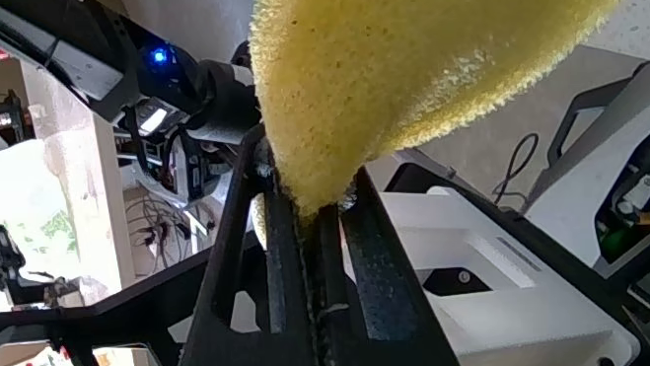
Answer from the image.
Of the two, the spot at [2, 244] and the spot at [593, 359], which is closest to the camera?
The spot at [593, 359].
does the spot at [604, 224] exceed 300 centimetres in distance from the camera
No.
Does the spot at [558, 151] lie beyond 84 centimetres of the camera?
Yes.
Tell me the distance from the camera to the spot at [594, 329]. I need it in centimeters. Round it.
46 centimetres.
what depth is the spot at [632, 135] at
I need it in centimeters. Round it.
109 centimetres.
